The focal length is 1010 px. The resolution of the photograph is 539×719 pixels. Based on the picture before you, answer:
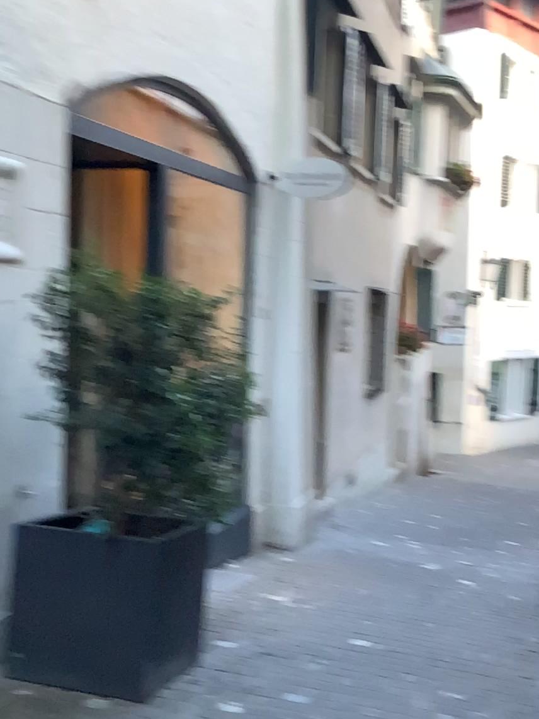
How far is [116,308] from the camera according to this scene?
3.89m

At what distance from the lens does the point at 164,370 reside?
3.90 meters

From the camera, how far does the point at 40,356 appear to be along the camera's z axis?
4024 millimetres

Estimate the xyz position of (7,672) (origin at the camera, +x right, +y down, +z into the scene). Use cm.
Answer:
(-100, 120, 383)

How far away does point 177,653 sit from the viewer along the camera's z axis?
3.94 metres

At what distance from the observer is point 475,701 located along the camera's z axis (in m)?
4.04

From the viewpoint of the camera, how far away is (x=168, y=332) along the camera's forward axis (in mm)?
3936

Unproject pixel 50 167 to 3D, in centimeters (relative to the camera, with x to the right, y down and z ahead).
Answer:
(-91, -80, 422)

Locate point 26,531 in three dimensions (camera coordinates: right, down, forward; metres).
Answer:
(-0.94, 0.67, 3.90)

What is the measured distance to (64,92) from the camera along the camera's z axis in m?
4.24

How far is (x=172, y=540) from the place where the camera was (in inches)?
154

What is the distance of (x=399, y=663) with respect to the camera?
178 inches
